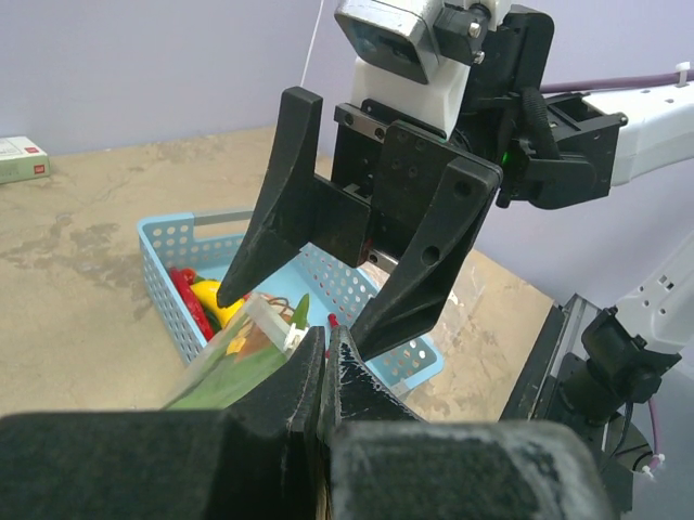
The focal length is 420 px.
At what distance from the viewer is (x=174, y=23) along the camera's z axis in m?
0.656

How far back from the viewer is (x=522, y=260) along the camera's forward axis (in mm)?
824

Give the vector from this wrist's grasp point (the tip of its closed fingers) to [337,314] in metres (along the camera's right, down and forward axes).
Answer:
(-0.011, 0.042, 0.402)

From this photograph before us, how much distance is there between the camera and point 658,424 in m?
0.586

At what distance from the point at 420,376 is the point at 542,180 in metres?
0.219

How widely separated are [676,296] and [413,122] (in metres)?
0.379

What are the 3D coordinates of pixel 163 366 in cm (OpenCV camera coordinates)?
(-18.6, 10.1, 41.2)

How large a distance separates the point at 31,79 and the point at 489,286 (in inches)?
29.17

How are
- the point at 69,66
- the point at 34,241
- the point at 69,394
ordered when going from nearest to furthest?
the point at 69,394 → the point at 34,241 → the point at 69,66

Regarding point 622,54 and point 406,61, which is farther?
point 622,54

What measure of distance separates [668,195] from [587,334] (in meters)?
0.321

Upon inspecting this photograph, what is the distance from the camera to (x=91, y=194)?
0.576 metres

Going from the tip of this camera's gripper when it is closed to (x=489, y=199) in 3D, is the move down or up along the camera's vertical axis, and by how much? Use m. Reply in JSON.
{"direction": "up", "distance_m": 0.053}

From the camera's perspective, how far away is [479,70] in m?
0.223

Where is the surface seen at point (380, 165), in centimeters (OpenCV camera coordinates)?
(1.4, -5.1, 21.7)

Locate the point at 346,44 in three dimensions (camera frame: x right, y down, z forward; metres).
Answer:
(-0.013, -0.460, 0.881)

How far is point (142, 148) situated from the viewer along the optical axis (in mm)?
707

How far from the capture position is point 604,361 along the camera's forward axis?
0.485 m

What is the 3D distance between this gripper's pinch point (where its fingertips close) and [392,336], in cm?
8.3

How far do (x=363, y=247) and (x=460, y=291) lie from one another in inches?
17.33

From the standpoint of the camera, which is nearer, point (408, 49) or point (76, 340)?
point (408, 49)

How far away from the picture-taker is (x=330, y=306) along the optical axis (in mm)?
558

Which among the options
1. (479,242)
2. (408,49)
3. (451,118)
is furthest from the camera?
(479,242)

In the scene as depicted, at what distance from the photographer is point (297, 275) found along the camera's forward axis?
0.584 m

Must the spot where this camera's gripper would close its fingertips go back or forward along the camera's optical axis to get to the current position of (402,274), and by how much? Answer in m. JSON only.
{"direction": "forward", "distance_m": 0.049}

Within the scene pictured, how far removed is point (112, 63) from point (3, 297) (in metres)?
0.386

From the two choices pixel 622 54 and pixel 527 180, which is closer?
pixel 527 180
